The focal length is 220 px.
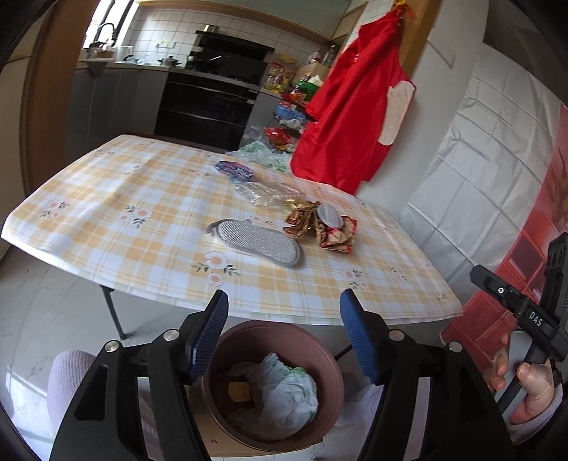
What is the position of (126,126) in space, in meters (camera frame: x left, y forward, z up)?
(1.537, 1.536, 1.072)

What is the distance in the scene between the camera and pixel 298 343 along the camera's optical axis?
421 mm

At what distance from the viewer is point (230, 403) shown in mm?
330

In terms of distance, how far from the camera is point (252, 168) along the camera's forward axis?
70.7 cm

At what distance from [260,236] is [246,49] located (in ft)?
7.922

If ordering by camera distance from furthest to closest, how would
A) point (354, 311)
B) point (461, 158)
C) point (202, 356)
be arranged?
point (461, 158) > point (354, 311) > point (202, 356)

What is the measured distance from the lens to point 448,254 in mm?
807

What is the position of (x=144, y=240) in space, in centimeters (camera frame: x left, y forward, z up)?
(21.9, 29.6, -0.8)

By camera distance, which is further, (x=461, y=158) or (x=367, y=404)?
(x=461, y=158)

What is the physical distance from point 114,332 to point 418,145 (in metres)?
1.394

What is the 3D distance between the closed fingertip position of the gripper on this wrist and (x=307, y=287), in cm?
24.2

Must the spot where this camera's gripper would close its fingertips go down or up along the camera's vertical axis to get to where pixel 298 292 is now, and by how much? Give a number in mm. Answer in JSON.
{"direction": "down", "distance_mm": 57}

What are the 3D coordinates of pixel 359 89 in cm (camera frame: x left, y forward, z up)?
(-27.4, 61.8, 52.1)

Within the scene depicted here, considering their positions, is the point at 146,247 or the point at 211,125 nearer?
the point at 146,247

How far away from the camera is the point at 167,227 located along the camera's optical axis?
34.0 centimetres

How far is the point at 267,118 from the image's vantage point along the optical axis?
183.8 centimetres

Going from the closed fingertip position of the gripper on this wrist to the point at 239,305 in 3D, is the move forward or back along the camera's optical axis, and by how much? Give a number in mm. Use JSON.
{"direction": "forward", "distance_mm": 153}

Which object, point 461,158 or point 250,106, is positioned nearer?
point 461,158

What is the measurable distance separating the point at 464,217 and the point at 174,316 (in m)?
1.269

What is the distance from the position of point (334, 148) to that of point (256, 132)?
104.5cm

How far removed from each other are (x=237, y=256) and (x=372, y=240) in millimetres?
435

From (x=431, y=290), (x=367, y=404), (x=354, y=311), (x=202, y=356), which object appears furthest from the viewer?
(x=431, y=290)

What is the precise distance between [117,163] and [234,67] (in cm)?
212.9

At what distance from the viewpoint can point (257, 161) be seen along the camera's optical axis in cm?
132.5

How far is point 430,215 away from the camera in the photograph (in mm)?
866

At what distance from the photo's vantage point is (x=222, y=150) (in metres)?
2.001

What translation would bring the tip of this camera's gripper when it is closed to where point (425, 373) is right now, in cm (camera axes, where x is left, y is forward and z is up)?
(-5.5, -7.2, -1.9)
